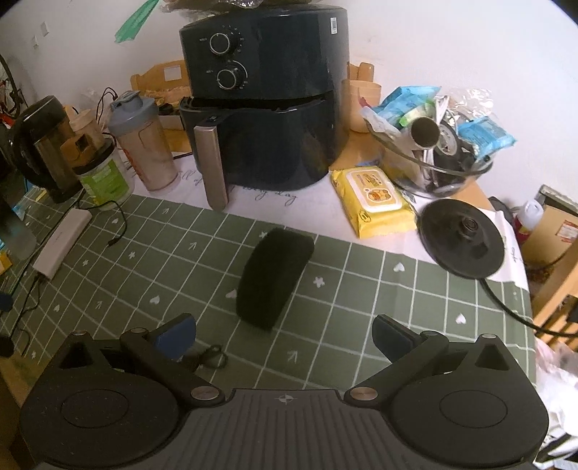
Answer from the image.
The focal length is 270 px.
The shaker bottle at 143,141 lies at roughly 37 centimetres from the camera.
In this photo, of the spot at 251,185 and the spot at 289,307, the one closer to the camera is the spot at 289,307.
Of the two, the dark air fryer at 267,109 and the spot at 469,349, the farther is the dark air fryer at 267,109.
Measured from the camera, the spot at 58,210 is 50 centimetres away.
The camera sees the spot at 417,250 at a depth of 35 centimetres.
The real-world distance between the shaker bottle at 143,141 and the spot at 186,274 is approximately 23 centimetres.
